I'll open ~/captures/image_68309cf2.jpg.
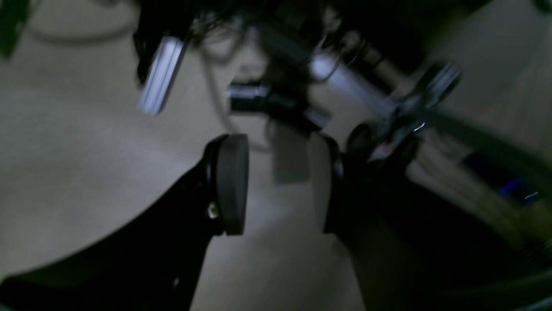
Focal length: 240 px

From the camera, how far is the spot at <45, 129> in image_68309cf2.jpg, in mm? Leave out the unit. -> 153
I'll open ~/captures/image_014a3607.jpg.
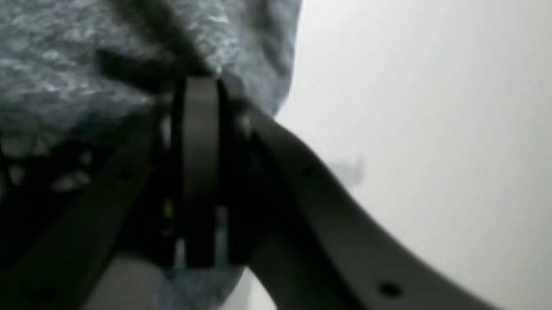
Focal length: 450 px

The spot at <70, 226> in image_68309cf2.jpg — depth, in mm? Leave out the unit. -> 182
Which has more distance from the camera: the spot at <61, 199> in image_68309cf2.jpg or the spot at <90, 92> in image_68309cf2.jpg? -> spot at <61, 199> in image_68309cf2.jpg
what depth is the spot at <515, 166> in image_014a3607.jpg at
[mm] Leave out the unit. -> 296
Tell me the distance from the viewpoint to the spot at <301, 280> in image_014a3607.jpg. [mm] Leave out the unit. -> 76
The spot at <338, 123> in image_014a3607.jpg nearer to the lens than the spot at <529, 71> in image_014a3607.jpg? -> yes
